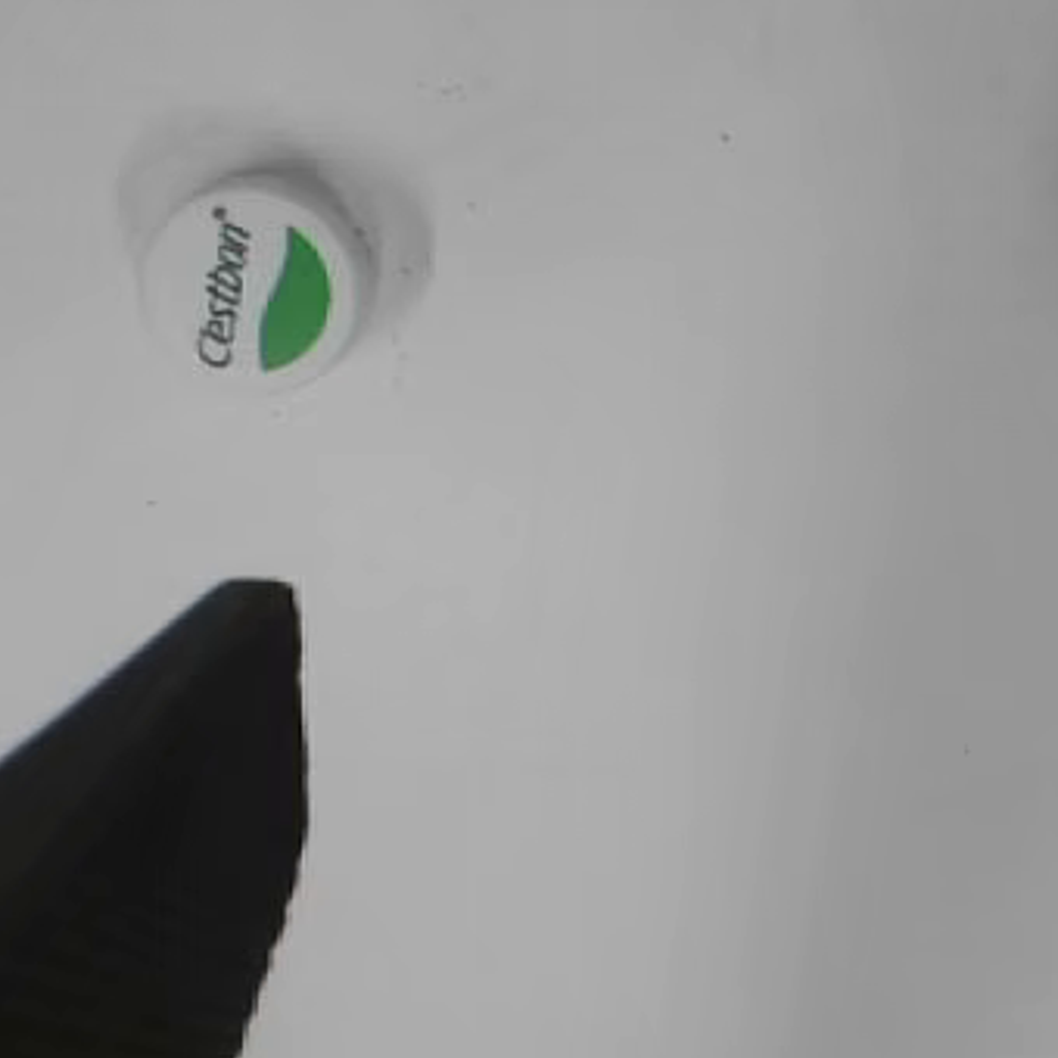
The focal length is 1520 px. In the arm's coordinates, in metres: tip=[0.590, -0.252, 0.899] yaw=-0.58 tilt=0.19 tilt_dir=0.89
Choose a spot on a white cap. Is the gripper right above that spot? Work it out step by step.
White cap: at (256, 272)
Going straight down, the gripper lands at: (679, 357)
Gap right in the image ~ -0.060 m
Gap up in the image ~ 0.016 m
Image right, in the arm's axes = (cos(yaw), sin(yaw)) = (cos(-0.58), sin(-0.58)) = (0.836, -0.548)
Image up, in the arm's axes = (-sin(yaw), cos(yaw)) = (0.548, 0.836)
Move = gap right * image right + gap up * image up = -0.060 * (0.836, -0.548) + 0.016 * (0.548, 0.836) = (-0.041, 0.046) m
Target = tip + move = (0.590, -0.252) + (-0.041, 0.046) = (0.549, -0.206) m
Distance to move = sqrt((-0.041)**2 + 0.046**2) = 0.062 m
Lined up (within 0.02 m)? 0.062 >= 0.02, so no
